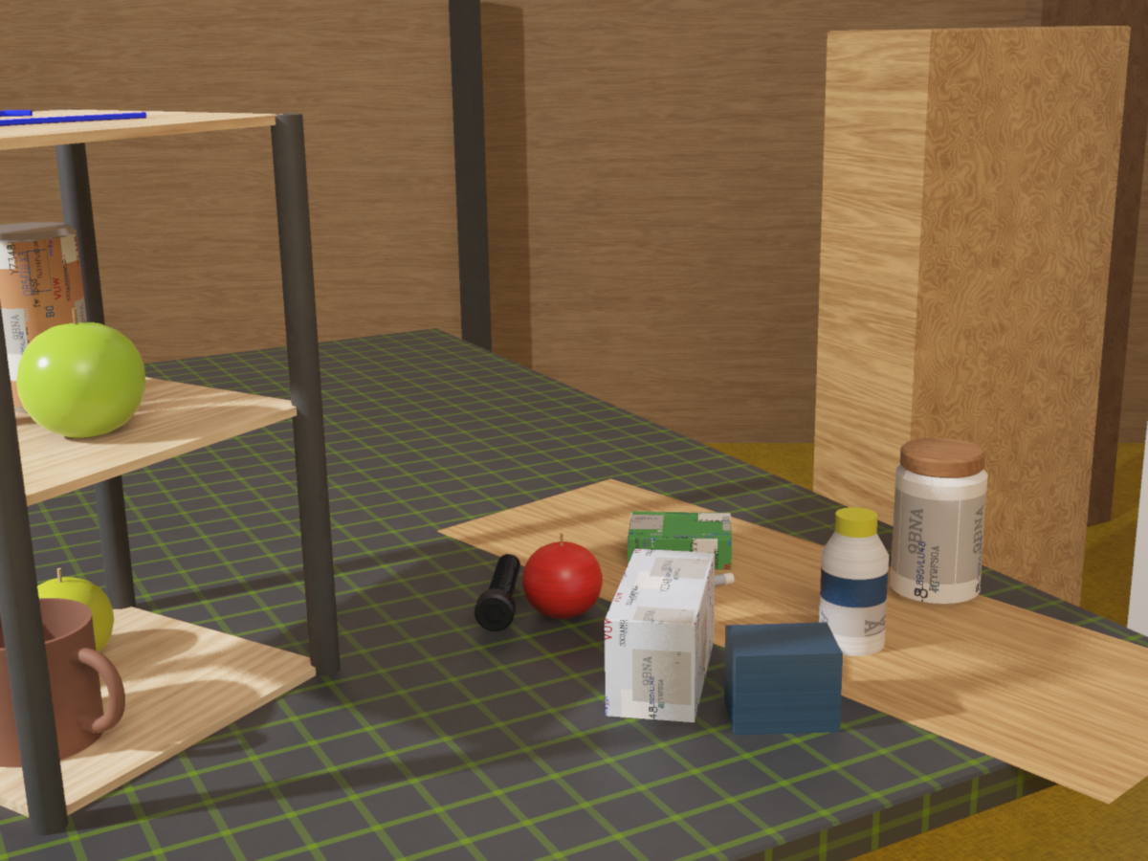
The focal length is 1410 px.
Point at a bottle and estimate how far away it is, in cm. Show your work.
Location: (854, 583)
Edge pixels: (851, 655), (856, 508)
Apparent size = √((856 - 851)² + (655 - 508)²) = 147 px
Real size ≈ 10.9 cm
Distance from the camera = focal length × real size / apparent size = 1410 × 10.9 / 147 = 104.6 cm
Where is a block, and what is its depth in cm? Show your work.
Location: (783, 678)
Edge pixels: (725, 680), (841, 676)
Apparent size = √((841 - 725)² + (680 - 676)²) = 116 px
Real size ≈ 7.5 cm
Distance from the camera = focal length × real size / apparent size = 1410 × 7.5 / 116 = 91.2 cm
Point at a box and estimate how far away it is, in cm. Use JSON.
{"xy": [660, 635], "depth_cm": 92.4}
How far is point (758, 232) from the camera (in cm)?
422.2
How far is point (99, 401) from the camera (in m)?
0.866
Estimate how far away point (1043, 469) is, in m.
2.478
